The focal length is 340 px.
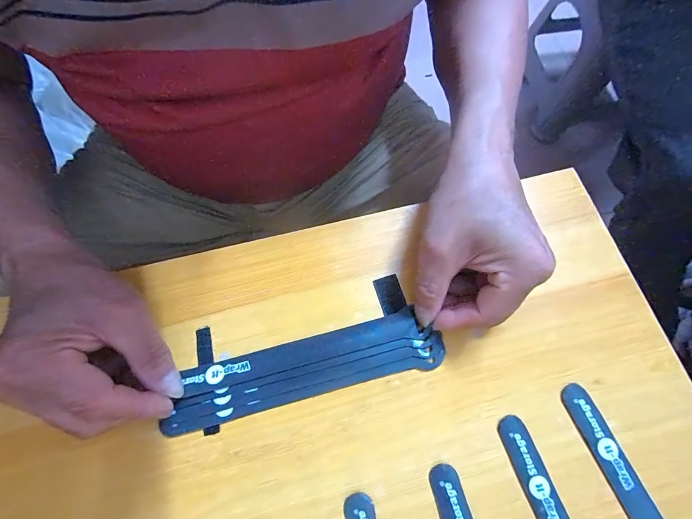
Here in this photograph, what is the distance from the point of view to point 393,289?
0.264m

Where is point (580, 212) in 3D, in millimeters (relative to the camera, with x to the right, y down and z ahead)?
(206, -41, 299)

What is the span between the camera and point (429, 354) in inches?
9.74

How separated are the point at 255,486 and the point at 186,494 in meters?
0.044

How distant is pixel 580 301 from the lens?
0.882 feet

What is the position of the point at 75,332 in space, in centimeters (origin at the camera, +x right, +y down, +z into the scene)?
(-15.1, 4.1, 19.0)

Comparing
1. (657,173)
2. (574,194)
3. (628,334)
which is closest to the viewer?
(628,334)

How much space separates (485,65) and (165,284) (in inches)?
11.52

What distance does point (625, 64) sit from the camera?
0.628 meters

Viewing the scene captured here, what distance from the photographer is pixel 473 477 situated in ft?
0.733

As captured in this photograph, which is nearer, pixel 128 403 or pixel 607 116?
pixel 128 403

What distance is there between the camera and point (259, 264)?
0.894ft

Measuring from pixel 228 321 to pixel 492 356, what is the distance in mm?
198

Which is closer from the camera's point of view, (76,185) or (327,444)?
(327,444)

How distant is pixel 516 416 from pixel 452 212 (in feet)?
0.482

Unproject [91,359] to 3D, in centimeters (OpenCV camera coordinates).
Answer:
(-14.3, 5.6, 19.2)

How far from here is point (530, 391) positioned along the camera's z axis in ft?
0.791

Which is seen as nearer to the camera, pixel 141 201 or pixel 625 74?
pixel 141 201

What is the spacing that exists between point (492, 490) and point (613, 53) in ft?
2.660

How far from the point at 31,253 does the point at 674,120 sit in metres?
0.831

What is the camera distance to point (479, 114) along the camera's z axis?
231 millimetres

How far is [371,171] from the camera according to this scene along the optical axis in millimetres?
387

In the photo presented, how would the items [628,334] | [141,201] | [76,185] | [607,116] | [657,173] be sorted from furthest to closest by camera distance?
1. [607,116]
2. [657,173]
3. [141,201]
4. [76,185]
5. [628,334]
